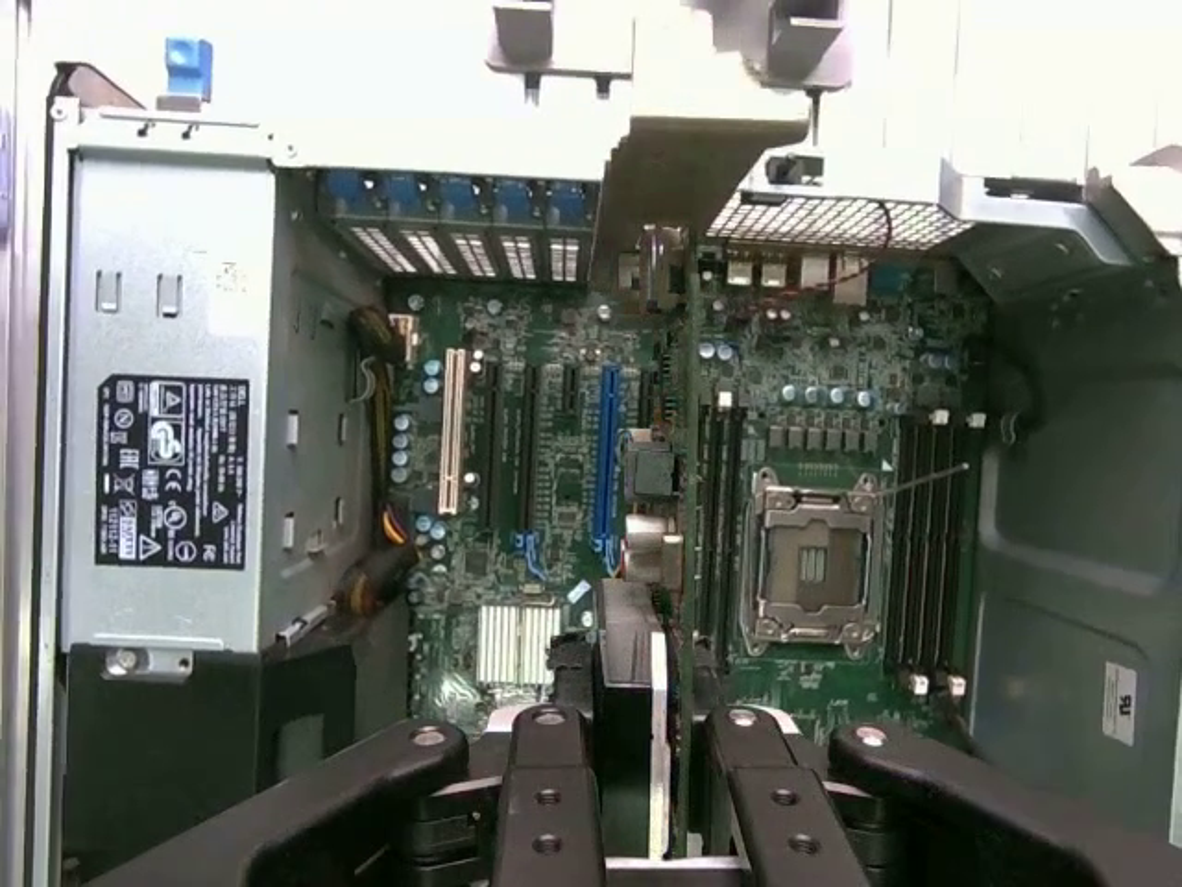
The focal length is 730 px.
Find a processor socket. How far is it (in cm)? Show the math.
Position in the image: (806, 553)
Opposite edges: (808, 490), (810, 641)
Size in the image = √((810 - 808)² + (641 - 490)²) = 151 px
True size ≈ 8.2 cm
Depth = focal length · true size / size in the image = 730 · 8.2 / 151 = 39.6 cm
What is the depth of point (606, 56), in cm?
40.1
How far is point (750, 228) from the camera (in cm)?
33.6
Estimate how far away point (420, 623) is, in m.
0.389
